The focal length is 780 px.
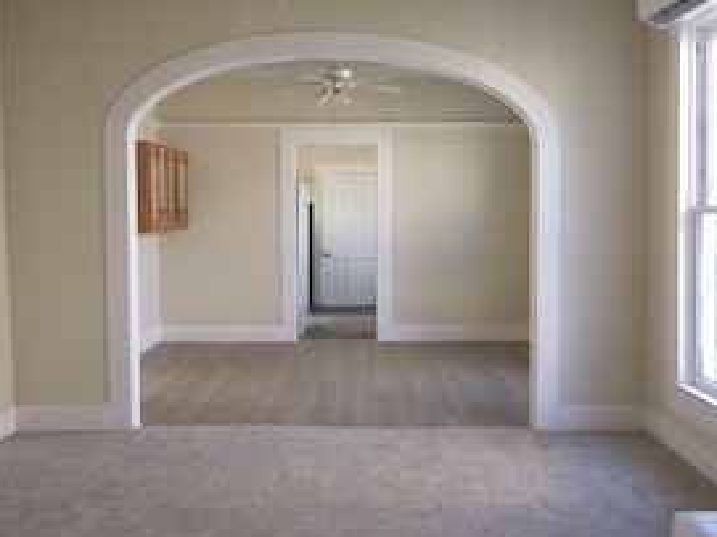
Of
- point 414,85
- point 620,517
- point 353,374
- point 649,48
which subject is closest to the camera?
point 620,517

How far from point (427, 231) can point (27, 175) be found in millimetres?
4311

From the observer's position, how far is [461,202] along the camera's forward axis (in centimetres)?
801

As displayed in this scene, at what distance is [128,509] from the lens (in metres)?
3.49

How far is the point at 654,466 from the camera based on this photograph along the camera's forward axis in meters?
3.97

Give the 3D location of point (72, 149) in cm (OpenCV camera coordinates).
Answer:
(-167, -70, 464)

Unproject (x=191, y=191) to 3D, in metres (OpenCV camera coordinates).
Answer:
(-1.71, -0.79, 8.13)

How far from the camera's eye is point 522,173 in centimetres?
800

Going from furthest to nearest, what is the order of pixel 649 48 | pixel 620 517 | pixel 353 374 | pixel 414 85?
pixel 414 85 → pixel 353 374 → pixel 649 48 → pixel 620 517

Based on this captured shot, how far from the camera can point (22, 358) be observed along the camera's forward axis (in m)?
4.71

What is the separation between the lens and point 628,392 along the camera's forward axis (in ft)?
15.3

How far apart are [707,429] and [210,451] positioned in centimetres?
259

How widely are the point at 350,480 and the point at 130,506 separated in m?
1.02

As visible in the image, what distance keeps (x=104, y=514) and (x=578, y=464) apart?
2.32 m

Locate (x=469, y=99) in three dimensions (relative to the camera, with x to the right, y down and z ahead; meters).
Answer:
(1.13, -1.71, 7.89)

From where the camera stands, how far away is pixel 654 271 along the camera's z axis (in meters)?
4.53

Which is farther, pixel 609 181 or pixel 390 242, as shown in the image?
pixel 390 242

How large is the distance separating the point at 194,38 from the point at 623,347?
10.2 feet

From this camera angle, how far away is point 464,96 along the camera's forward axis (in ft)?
25.8

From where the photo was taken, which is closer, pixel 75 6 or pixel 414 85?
pixel 75 6

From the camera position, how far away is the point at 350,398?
5.60m

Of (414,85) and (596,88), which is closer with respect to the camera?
(596,88)

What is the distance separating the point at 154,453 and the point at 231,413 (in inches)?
37.3
